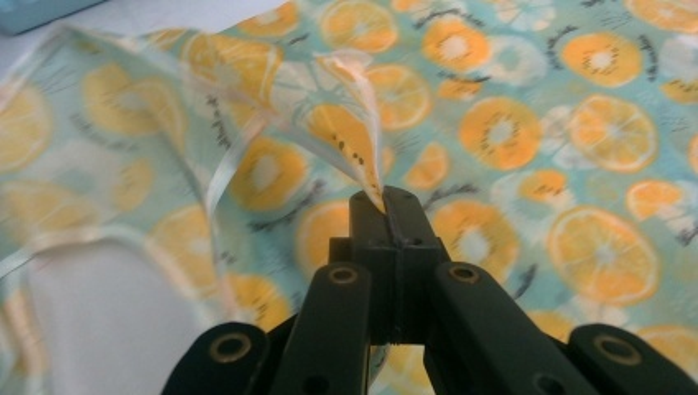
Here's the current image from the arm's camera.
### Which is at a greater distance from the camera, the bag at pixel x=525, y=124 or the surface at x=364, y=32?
the surface at x=364, y=32

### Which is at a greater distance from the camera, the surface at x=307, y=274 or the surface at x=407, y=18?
the surface at x=407, y=18

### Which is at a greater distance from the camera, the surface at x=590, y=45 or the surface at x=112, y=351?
the surface at x=590, y=45

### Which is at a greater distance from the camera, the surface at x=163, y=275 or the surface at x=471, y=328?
the surface at x=163, y=275

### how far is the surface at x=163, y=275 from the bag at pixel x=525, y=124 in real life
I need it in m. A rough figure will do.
0.22 meters

